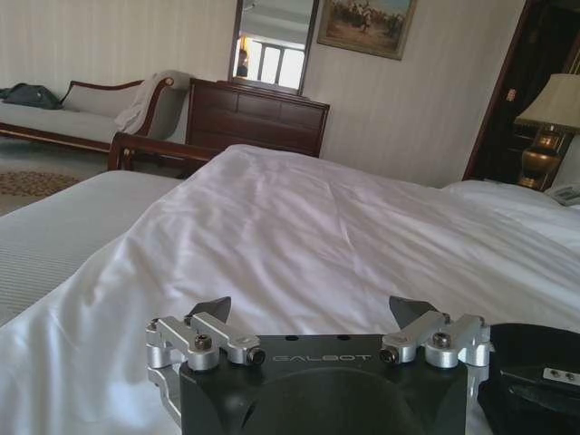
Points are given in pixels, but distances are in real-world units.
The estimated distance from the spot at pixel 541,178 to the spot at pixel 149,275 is 2.7 m.
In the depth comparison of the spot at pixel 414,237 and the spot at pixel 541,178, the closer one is the spot at pixel 414,237.
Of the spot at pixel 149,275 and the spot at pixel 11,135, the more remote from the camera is the spot at pixel 11,135.
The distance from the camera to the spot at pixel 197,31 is 3.2 m.
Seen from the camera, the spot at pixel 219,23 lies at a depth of 3.2 m.
